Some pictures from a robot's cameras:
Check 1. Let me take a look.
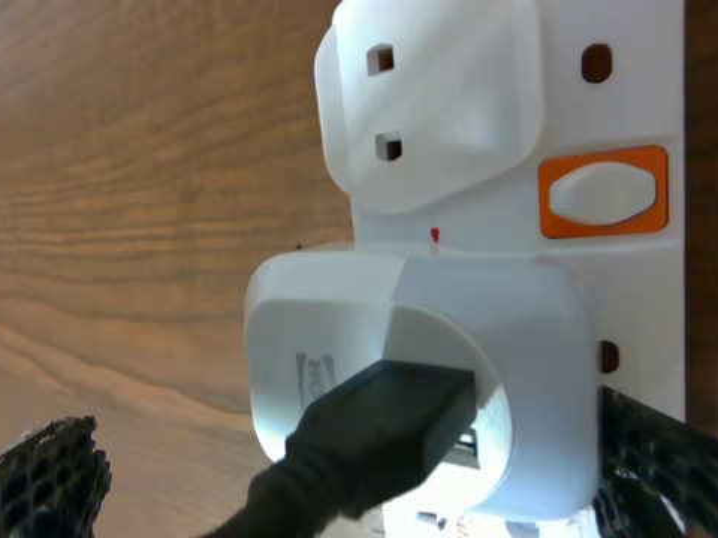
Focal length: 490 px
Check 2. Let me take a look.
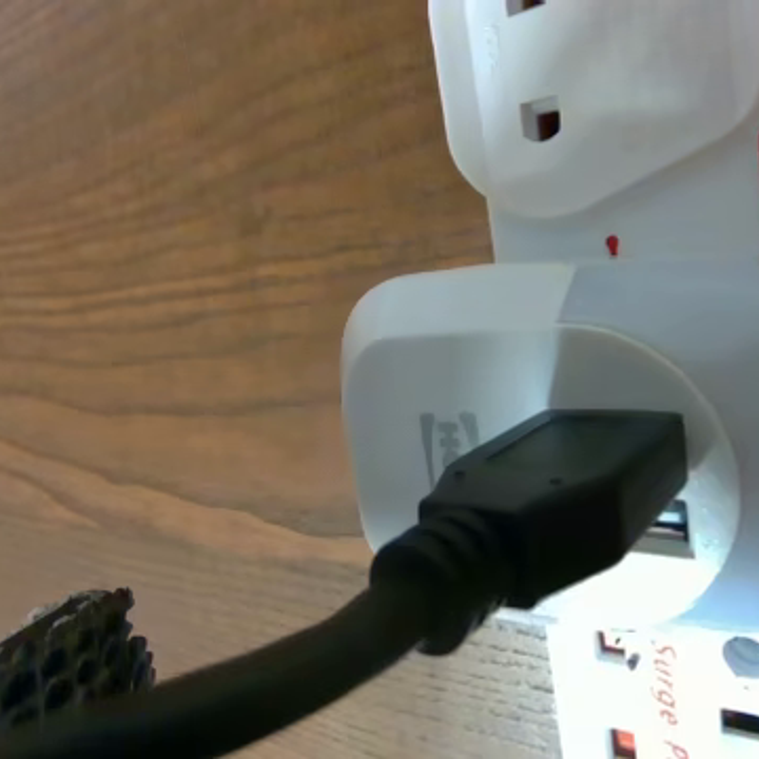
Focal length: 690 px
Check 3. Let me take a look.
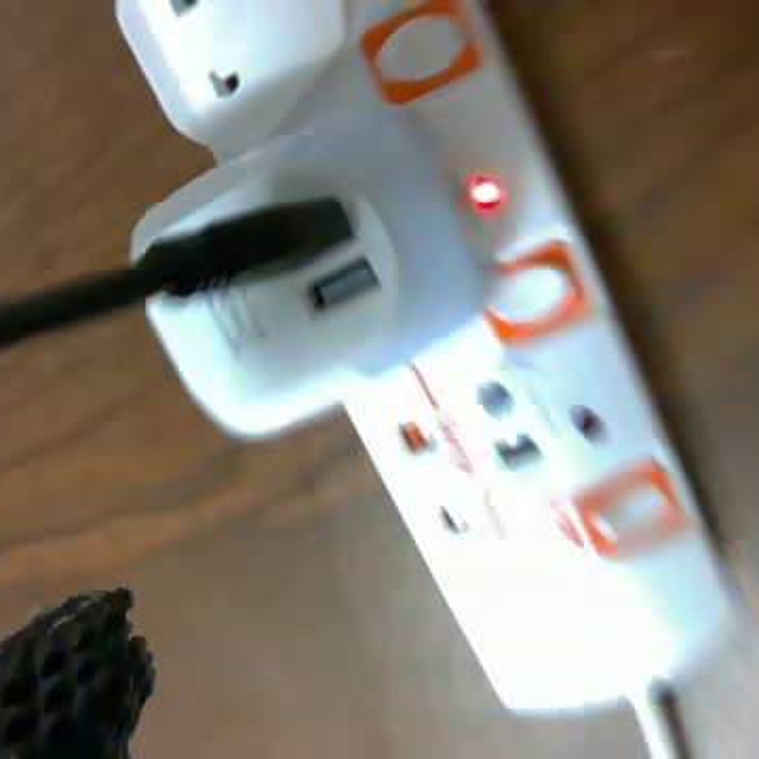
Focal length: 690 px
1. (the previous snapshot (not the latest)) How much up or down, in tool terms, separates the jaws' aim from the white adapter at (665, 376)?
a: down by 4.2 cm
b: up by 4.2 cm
b
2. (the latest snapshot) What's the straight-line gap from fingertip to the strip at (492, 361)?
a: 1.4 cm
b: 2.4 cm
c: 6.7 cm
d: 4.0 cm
c
